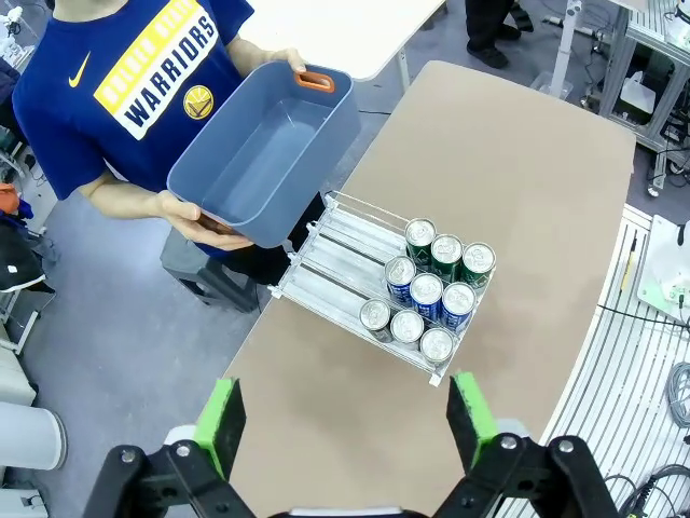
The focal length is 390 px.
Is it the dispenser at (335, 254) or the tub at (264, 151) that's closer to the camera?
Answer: The tub is nearer the lens.
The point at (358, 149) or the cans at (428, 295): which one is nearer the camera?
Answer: Closer: the cans at (428, 295)
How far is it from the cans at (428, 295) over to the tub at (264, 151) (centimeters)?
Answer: 35.9 centimeters
